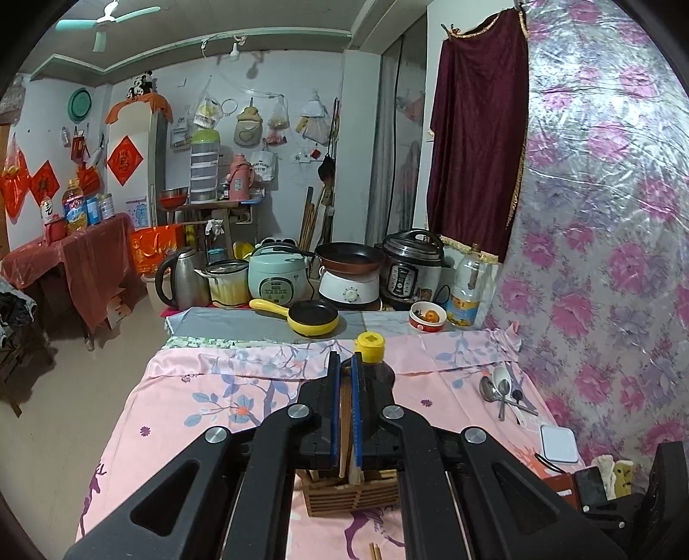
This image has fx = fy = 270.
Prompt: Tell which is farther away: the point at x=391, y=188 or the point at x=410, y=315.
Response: The point at x=391, y=188.

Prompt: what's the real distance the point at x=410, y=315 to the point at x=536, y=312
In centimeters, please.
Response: Approx. 38.3 centimetres.

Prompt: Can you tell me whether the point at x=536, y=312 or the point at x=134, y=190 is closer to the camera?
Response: The point at x=536, y=312.

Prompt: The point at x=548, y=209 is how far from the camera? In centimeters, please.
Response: Approx. 49.9 centimetres.

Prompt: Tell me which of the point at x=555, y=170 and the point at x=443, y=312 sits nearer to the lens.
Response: The point at x=555, y=170.

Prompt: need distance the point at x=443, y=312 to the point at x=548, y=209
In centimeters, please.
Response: Approx. 45.8 centimetres.

